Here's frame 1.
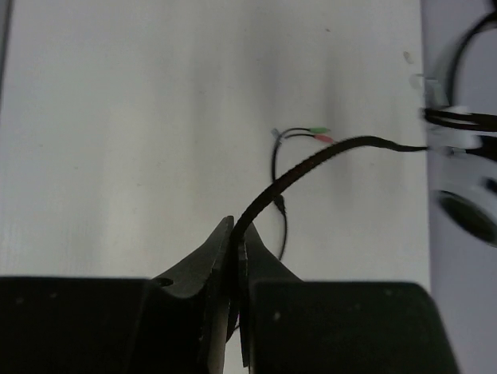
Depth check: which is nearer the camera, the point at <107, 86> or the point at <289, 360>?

point at <289, 360>

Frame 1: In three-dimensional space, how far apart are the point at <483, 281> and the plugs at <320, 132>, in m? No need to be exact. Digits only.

0.39

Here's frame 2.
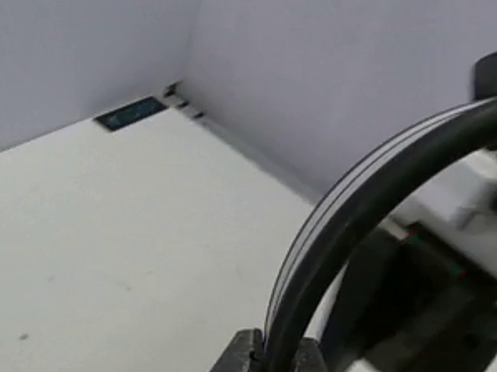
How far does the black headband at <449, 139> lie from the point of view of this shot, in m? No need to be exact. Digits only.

0.11

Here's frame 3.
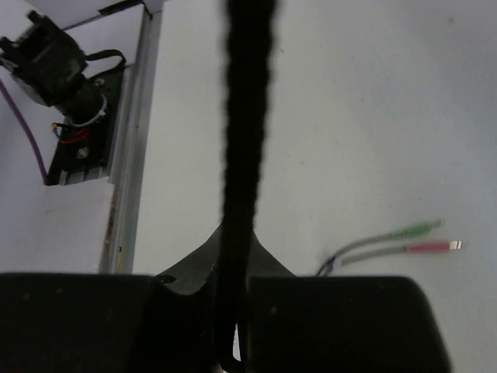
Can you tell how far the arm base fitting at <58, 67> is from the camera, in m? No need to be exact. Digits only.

0.38

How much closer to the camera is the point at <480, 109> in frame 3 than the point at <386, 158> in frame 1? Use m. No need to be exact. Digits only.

0.25

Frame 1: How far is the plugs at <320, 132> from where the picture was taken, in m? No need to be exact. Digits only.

0.50

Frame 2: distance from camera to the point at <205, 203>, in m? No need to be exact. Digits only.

0.80

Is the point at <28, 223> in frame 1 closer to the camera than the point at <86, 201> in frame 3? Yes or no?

Yes.

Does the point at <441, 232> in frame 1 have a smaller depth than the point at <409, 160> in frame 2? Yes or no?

No.

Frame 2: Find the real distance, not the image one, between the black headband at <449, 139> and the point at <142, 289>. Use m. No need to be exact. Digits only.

0.58

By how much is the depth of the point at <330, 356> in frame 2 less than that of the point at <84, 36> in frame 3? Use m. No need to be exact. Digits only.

0.33

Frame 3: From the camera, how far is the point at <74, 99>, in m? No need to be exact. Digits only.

0.42

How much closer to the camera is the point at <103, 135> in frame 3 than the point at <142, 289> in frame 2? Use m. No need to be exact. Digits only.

0.22

